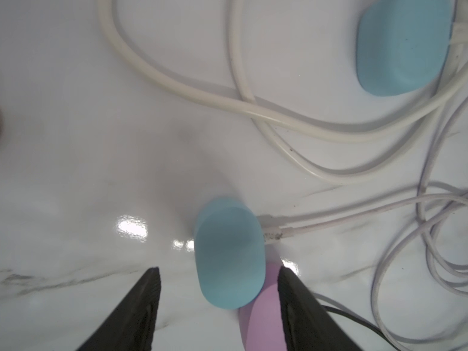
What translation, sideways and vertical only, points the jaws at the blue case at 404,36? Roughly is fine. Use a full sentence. For the TCP to aim directly at the blue case at 404,36, the required in-plane correction is 10 cm to the right and 10 cm up.
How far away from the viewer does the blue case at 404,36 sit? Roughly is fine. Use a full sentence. Seen from the camera, the blue case at 404,36 lies at a depth of 11 cm.
